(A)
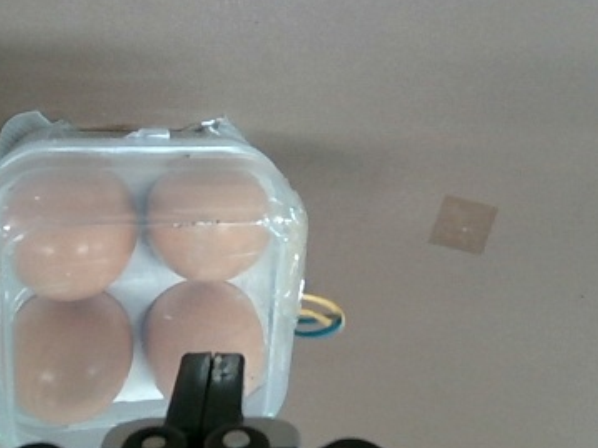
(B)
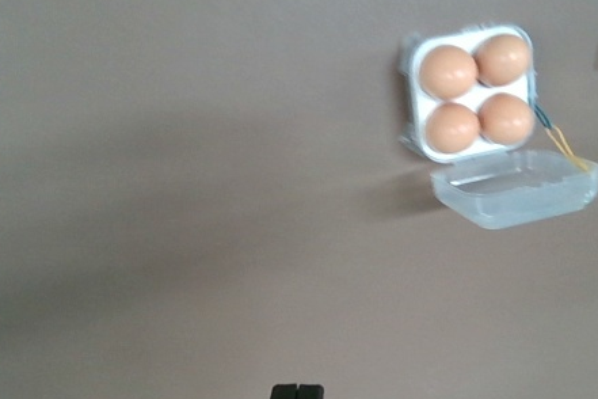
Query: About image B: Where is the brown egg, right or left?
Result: Right
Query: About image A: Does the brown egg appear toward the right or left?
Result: Left
